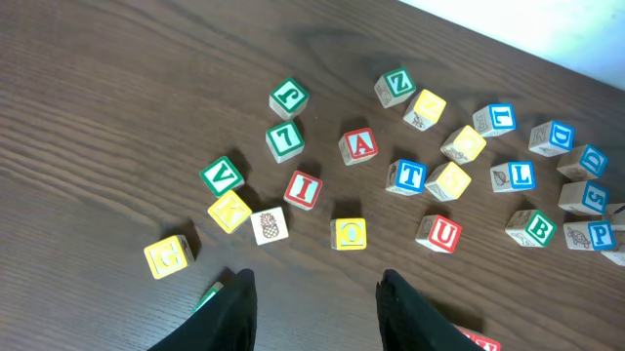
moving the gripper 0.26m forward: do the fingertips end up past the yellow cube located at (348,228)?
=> Yep.
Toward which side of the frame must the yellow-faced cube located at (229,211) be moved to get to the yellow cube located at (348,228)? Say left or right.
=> Right.
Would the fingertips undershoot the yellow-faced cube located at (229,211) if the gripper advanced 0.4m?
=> Nope.
